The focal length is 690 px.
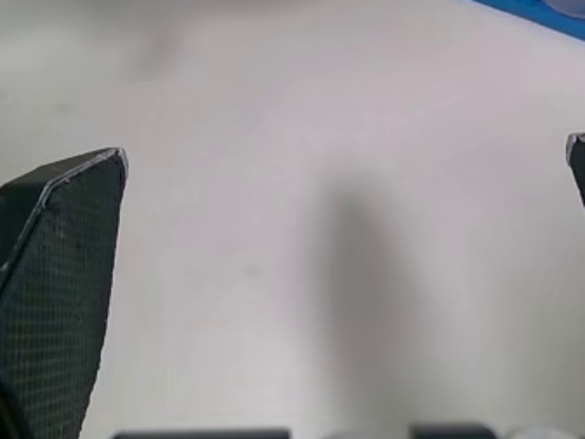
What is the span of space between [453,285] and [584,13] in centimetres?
9.5

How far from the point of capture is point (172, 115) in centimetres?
22.1

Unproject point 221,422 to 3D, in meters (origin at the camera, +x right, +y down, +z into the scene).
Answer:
(-0.016, 0.046, 0.159)

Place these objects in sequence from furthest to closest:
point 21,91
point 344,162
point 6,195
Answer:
point 21,91 → point 344,162 → point 6,195

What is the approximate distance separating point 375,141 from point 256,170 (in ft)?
0.117

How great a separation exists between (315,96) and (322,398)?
96mm

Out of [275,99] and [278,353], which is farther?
[275,99]

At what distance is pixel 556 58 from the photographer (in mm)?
203

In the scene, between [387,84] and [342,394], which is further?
[387,84]

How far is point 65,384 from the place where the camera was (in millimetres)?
77

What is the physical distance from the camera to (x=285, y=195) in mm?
193

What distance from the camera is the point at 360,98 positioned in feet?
0.685

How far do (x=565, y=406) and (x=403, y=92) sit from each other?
10.3 cm

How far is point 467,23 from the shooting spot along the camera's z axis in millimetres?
220

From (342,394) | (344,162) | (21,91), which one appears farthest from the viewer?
(21,91)

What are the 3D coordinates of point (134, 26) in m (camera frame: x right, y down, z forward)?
(-0.059, -0.073, 0.253)

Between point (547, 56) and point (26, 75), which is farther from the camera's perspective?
point (26, 75)

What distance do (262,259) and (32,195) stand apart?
108 millimetres

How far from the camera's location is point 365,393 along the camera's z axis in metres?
0.156

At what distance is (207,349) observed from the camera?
17.1 centimetres

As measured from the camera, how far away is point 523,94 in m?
0.197

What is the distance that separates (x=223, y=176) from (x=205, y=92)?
0.124ft

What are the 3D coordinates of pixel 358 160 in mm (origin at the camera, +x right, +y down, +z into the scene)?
(19, -17, 195)
